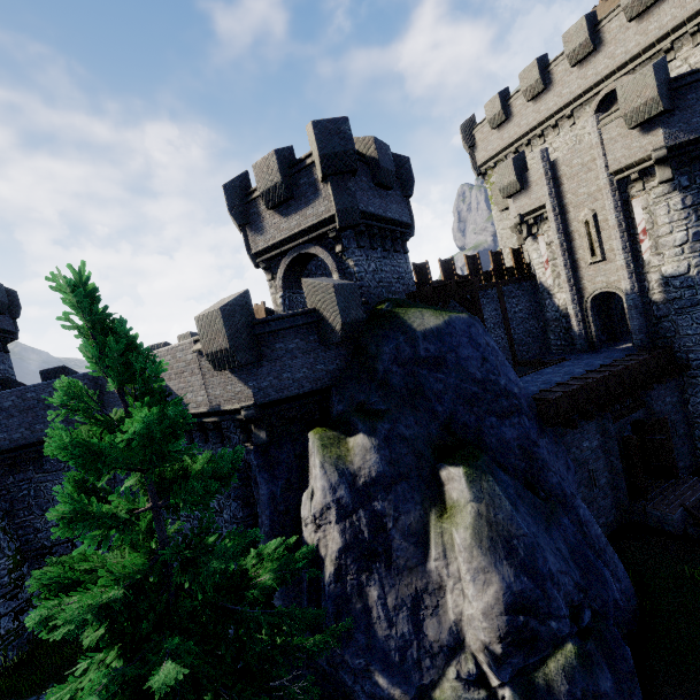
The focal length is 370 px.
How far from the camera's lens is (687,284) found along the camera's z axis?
15.8 metres

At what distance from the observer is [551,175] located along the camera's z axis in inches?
768

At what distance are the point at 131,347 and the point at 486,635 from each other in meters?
9.53

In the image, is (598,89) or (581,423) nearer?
(581,423)

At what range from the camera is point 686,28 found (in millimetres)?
16560

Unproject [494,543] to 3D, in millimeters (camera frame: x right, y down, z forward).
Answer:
(3446, 4586, 8727)

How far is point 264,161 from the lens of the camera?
1433cm

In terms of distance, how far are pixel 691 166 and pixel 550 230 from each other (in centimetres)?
634

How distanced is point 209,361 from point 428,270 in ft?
45.7

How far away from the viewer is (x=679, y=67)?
17.3 metres

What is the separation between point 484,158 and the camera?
27.7 metres

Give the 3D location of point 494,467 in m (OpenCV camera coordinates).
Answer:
(3.89, 3.14, 9.84)

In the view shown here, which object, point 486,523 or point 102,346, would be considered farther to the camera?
point 486,523

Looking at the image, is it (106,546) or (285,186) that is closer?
(106,546)

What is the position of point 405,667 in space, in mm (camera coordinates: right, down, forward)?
(1244, 7135, 8304)

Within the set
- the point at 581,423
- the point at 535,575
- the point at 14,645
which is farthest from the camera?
the point at 14,645

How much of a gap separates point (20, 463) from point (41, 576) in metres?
15.4

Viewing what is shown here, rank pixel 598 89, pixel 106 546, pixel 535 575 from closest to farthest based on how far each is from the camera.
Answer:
1. pixel 106 546
2. pixel 535 575
3. pixel 598 89

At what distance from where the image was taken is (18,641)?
49.0ft

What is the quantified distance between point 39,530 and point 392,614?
18.0 meters

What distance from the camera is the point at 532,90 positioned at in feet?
75.1

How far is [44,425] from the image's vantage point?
1710 cm

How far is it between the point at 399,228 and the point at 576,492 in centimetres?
1225
